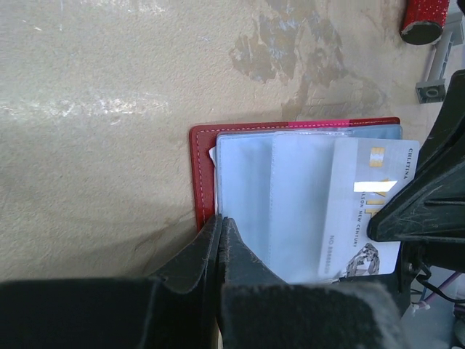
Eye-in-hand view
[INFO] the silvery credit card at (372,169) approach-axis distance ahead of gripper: 2.6 cm.
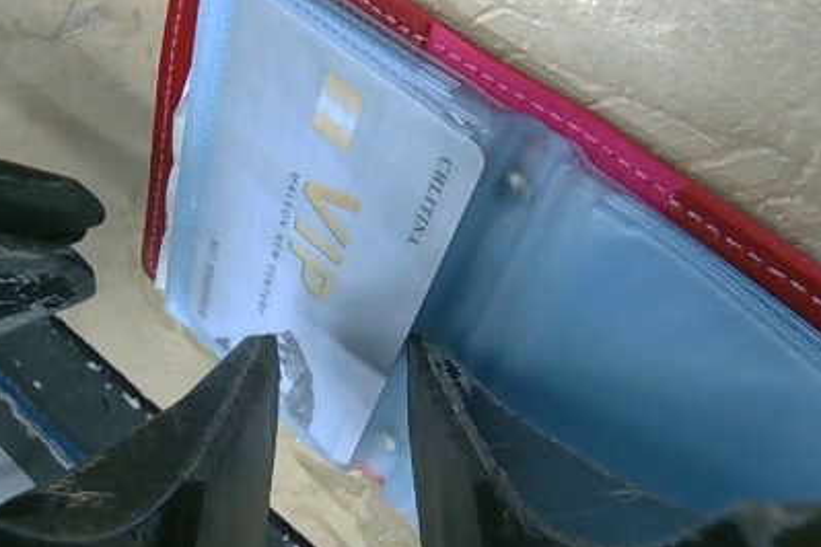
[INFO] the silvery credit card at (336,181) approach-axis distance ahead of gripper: 1.6 cm.
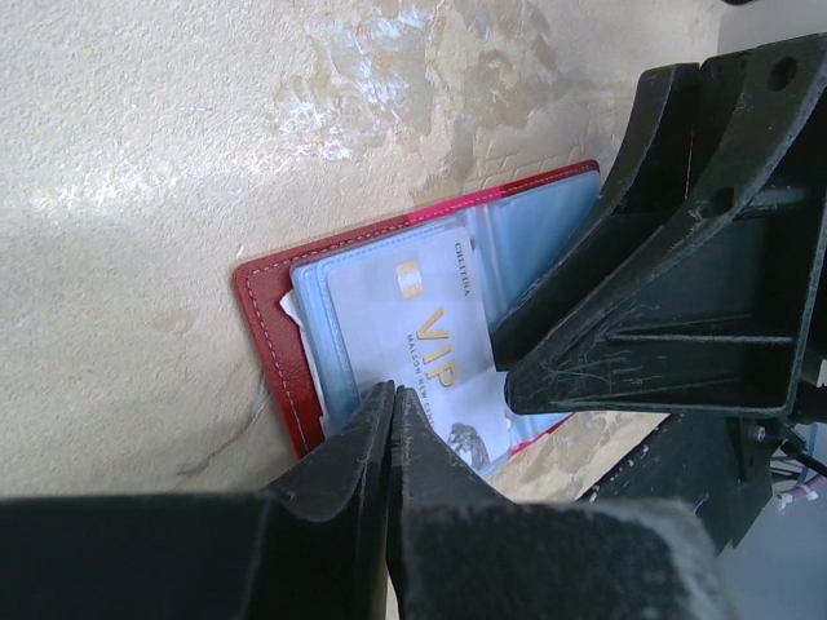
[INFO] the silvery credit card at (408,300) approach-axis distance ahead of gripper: 2.5 cm.
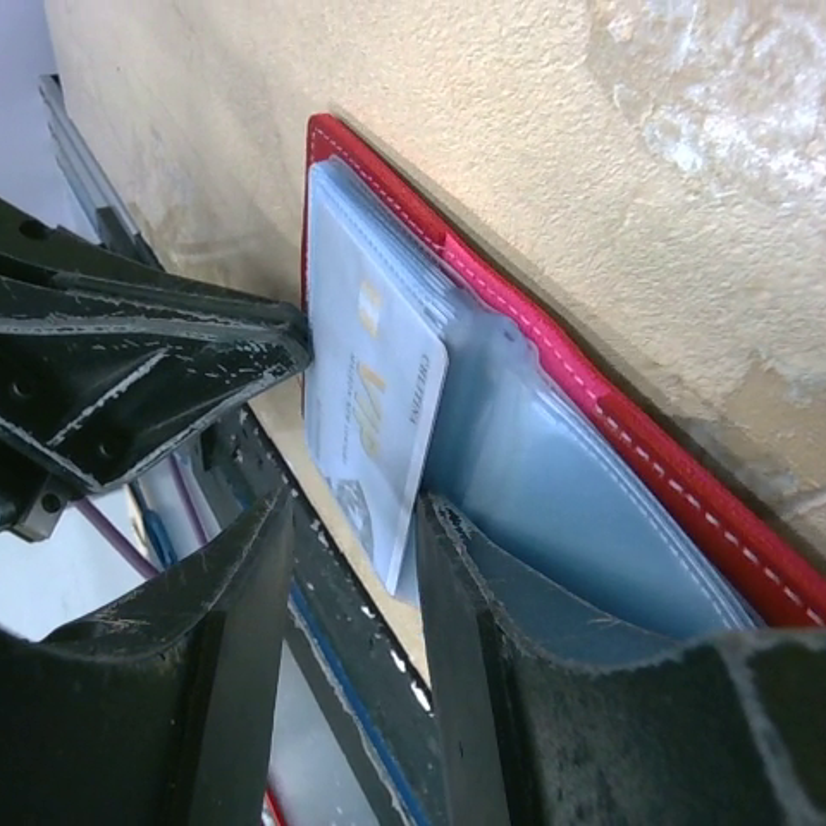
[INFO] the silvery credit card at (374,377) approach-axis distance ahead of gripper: 2.0 cm.
